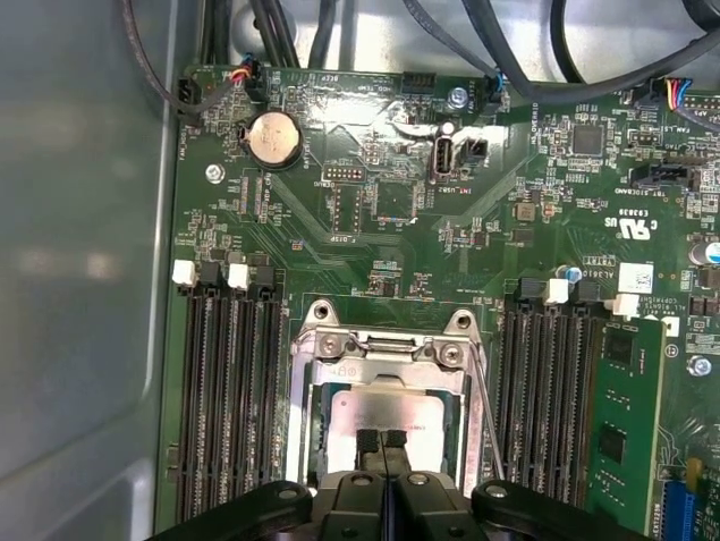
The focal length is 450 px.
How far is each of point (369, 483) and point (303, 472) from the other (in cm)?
7.0

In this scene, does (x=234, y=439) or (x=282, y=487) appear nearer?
(x=282, y=487)

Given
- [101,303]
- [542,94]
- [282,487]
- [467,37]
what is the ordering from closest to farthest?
[282,487] < [101,303] < [542,94] < [467,37]

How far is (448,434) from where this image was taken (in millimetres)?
172

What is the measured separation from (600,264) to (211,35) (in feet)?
0.615

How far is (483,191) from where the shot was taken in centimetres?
17.7

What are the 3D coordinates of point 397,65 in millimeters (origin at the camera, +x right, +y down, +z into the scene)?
(16, -88, 192)

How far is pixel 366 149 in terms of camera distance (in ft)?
0.586

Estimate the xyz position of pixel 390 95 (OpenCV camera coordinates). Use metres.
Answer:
(0.012, -0.069, 0.178)

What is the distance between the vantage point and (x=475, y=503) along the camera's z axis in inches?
4.16

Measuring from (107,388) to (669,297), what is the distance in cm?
20.9

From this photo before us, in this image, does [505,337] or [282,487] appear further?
[505,337]

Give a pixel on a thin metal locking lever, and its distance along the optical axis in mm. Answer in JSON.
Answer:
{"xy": [489, 420], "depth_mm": 174}

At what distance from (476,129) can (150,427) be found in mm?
174

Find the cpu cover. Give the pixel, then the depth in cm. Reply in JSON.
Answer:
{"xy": [382, 353], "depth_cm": 17.2}

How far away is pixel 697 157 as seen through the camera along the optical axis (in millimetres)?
174

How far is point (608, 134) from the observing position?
0.578 ft

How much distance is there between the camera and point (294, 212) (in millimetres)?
179

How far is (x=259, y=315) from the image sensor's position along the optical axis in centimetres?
17.6
